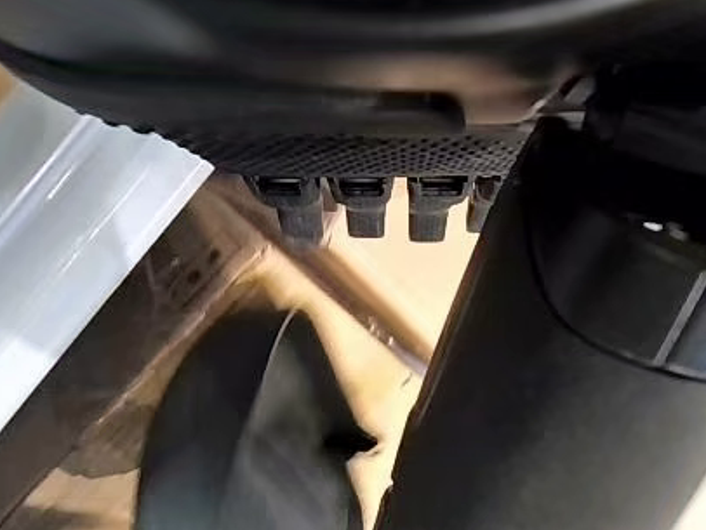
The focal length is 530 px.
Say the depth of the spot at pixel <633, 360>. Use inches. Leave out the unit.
2.3
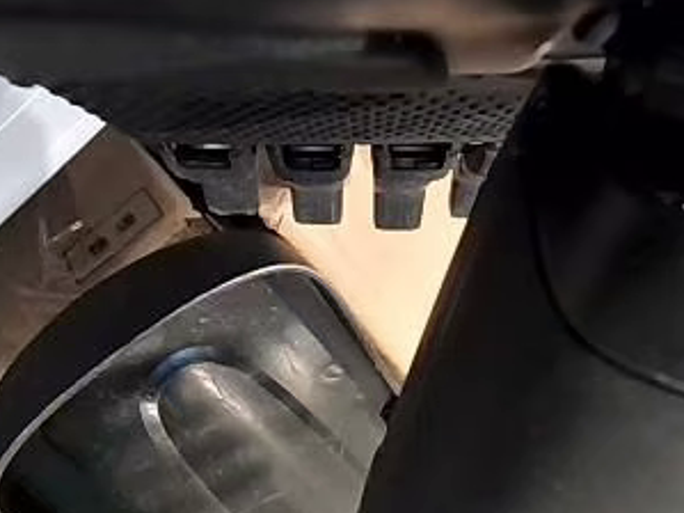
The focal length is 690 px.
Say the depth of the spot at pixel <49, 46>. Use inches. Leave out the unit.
2.5
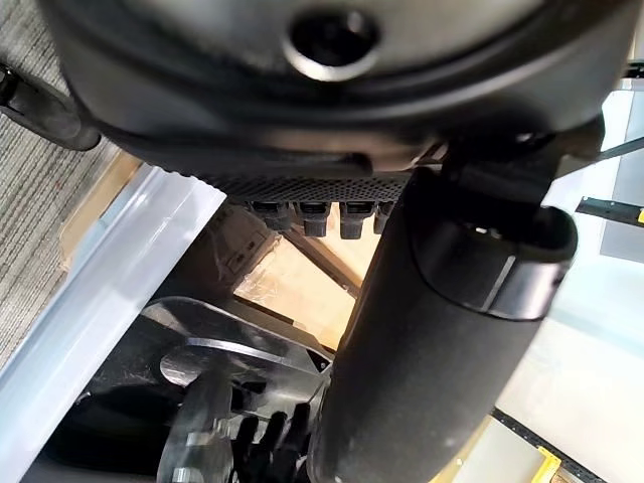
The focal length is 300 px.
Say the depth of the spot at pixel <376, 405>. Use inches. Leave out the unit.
2.9
